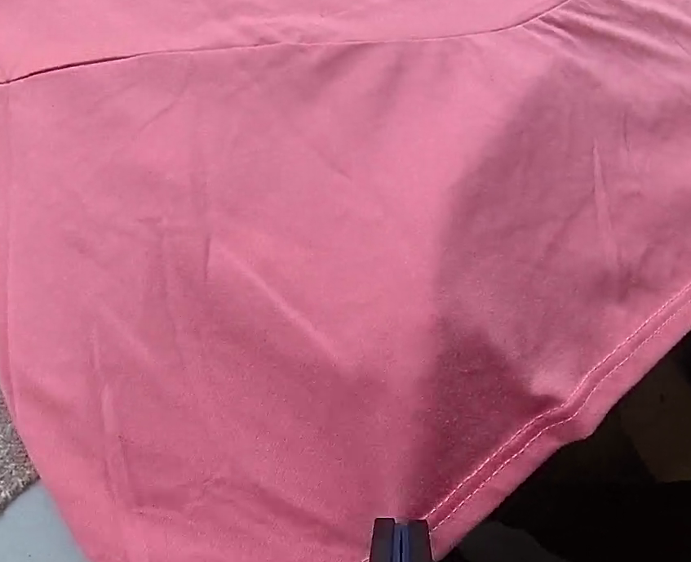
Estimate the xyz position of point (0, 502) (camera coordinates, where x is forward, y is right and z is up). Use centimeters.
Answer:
(13.3, -12.4, -6.7)

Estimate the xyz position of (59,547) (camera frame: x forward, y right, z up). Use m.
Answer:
(0.130, -0.098, -0.080)

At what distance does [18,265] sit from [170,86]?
0.089 metres

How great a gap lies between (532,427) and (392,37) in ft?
0.547

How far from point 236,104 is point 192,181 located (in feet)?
0.123

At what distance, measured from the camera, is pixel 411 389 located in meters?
0.143

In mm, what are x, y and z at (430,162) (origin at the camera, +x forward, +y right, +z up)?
(173, 29, 43)

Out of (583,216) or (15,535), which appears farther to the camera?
(583,216)

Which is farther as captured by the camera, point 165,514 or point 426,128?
point 426,128

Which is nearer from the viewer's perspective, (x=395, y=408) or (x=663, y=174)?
(x=395, y=408)

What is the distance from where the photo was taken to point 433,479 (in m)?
0.138

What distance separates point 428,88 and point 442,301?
9.4 cm

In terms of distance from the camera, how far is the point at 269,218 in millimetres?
166

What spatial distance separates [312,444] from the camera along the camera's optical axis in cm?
14.0

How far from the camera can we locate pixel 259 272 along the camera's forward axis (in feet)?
0.515

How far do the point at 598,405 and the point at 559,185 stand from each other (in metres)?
0.083

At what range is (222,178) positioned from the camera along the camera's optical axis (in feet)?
0.557

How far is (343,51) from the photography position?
19.4 cm

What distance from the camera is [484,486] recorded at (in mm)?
133

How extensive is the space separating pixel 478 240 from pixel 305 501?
99 mm

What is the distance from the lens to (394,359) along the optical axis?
0.477 ft
